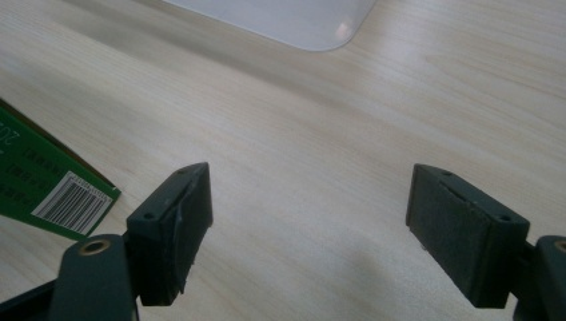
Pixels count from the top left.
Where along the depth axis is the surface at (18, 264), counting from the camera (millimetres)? 123 mm
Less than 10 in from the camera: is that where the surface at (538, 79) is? yep
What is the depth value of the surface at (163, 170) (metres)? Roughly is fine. 0.15 m
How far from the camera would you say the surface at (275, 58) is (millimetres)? 190 mm
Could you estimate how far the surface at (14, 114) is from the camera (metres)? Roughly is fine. 0.09 m
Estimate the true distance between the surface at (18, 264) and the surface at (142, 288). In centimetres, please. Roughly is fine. 10 cm
